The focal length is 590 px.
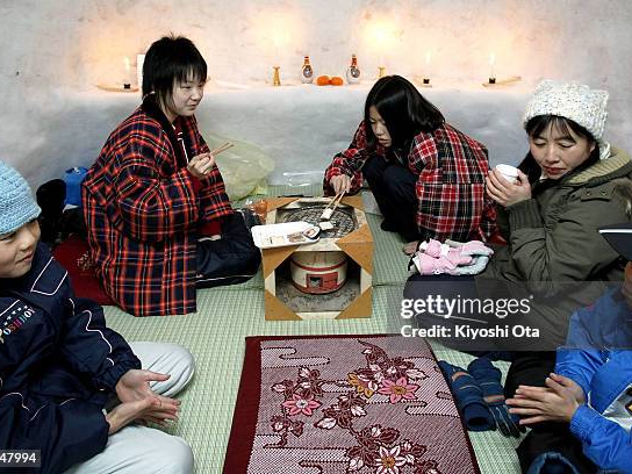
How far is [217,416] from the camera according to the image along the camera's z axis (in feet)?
5.91

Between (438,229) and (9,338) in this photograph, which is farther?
(438,229)

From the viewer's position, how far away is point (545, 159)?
1861 mm

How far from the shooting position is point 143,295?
2313 millimetres

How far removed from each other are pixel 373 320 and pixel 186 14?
2.33 meters

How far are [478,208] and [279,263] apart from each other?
3.12ft

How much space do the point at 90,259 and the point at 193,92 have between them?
879mm

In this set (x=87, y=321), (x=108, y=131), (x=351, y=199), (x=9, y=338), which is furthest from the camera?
(x=108, y=131)

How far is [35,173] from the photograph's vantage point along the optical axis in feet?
9.63

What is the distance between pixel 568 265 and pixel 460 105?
1905mm

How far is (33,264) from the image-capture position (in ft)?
4.64

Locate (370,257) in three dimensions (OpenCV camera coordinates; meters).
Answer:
(0.20, 0.07, 2.16)

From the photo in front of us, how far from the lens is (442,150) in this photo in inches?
100

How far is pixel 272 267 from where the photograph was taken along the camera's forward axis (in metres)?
2.18

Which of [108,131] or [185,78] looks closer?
[185,78]

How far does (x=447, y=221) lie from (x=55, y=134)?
6.69 ft

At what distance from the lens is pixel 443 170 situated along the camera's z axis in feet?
8.35

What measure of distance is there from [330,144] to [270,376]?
1.97m

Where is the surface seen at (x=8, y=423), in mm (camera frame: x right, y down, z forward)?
(-623, 378, 1206)

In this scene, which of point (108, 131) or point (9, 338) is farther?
point (108, 131)

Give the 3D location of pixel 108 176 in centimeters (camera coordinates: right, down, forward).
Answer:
(-80, -23, 229)

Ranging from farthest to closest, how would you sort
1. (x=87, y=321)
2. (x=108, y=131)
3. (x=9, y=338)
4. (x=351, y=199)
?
(x=108, y=131)
(x=351, y=199)
(x=87, y=321)
(x=9, y=338)

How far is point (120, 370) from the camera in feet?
4.88
